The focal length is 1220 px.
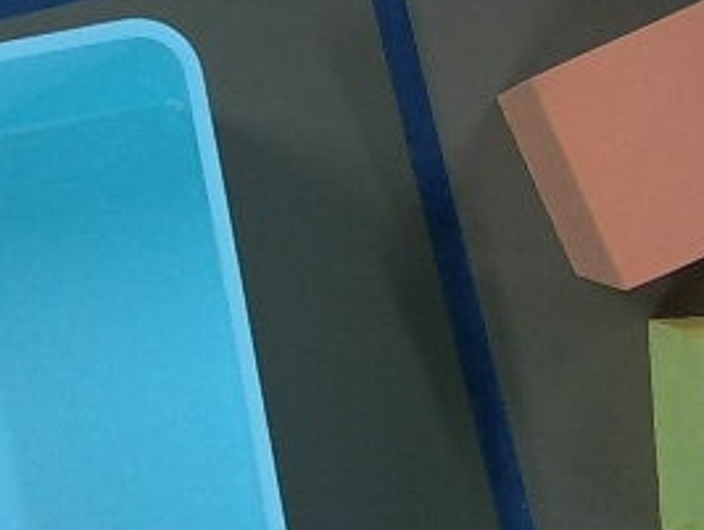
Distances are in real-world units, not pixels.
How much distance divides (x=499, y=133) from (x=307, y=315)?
0.082m

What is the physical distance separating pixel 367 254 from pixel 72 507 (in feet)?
0.389

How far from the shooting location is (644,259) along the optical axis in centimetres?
32.6

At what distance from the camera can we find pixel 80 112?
35.8 centimetres

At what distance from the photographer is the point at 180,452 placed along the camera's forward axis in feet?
1.240

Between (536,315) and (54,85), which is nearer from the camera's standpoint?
(54,85)

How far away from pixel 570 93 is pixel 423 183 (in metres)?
0.069

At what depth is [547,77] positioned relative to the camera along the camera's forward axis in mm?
322

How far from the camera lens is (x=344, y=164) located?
14.86 inches

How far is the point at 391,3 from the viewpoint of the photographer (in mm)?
375

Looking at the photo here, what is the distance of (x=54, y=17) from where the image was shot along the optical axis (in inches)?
14.63

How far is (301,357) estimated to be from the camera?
0.381m

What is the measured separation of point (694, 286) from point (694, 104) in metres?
0.079

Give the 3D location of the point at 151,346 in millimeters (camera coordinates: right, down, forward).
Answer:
(-61, 25, 376)

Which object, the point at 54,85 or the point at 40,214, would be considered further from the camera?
the point at 40,214

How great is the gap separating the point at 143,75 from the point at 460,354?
0.133 m

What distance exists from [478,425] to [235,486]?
0.076 meters

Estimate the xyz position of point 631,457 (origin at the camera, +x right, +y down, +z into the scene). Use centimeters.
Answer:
(8.4, 5.8, 38.7)

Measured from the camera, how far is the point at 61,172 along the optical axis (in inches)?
14.59

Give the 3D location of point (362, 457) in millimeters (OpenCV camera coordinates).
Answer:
(3, 58, 383)
